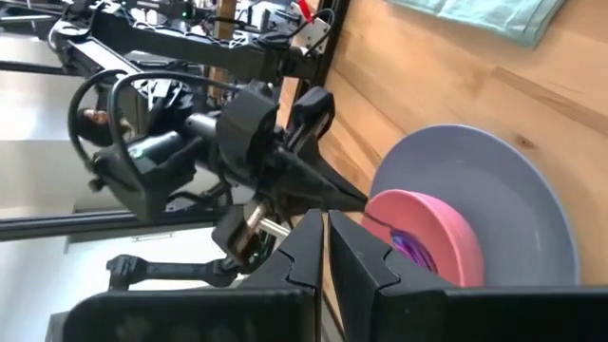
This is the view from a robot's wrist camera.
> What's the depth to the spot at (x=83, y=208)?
It's roughly 435.0 cm from the lens.
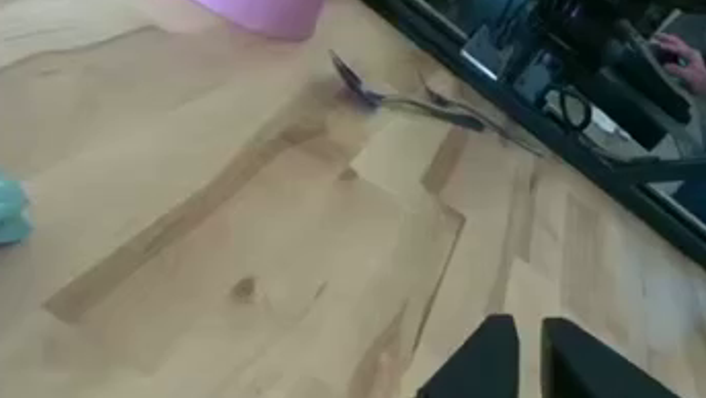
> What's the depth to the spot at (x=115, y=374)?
It's roughly 26.2 cm from the lens.
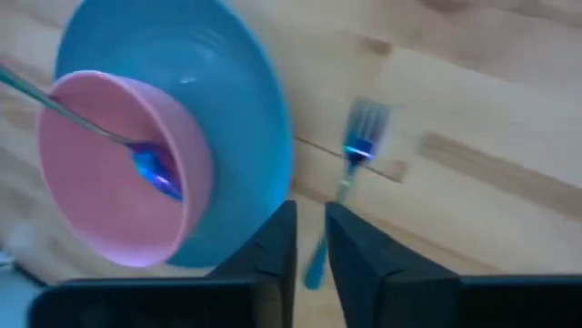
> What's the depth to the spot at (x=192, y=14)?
It's roughly 22.0 cm from the lens.
